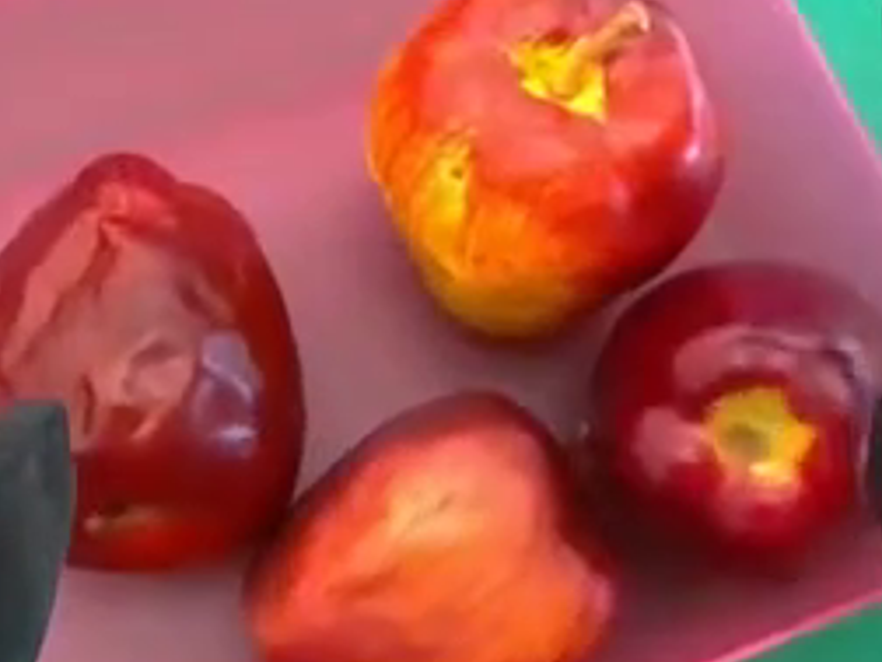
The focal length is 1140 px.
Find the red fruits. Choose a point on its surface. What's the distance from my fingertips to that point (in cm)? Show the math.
Where the fingertips would meet: pixel (465, 462), depth ~ 11.0 cm
Red fruits: pixel (544, 148), depth ~ 22.8 cm
Ahead = object depth - fingertip depth = 22.8 - 11.0 = 11.8 cm
Right of the fingertips ~ 2.7 cm
Down from the fingertips ~ -4.2 cm
Straight-line distance = sqrt(ahead**2 + right**2 + down**2) = sqrt(11.8**2 + 2.7**2 + (-4.2)**2) = 12.8 cm
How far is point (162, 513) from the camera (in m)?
0.229
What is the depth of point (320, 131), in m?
0.314
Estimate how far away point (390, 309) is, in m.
0.299
